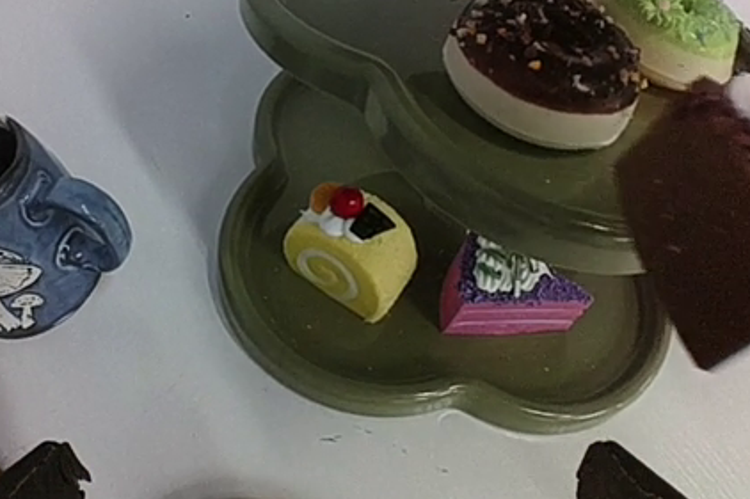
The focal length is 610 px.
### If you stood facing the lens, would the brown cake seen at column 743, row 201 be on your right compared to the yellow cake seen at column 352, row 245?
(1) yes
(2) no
(2)

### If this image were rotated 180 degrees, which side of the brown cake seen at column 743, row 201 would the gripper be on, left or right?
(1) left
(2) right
(2)

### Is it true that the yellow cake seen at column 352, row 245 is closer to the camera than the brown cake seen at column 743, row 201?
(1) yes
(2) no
(2)

